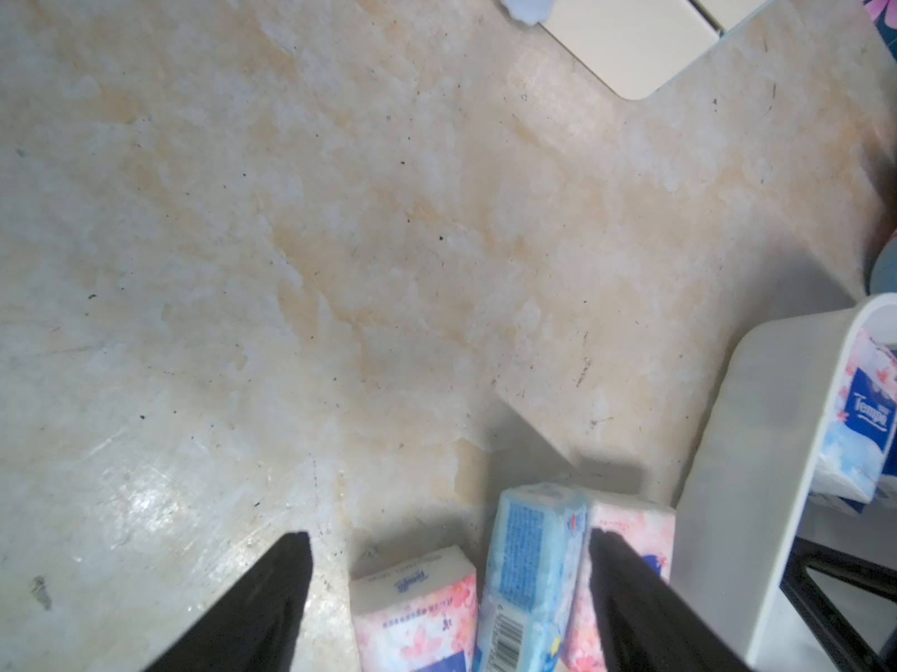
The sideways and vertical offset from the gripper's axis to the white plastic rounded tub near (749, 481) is 14 cm right and 5 cm down.
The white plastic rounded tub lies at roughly 18 cm from the camera.
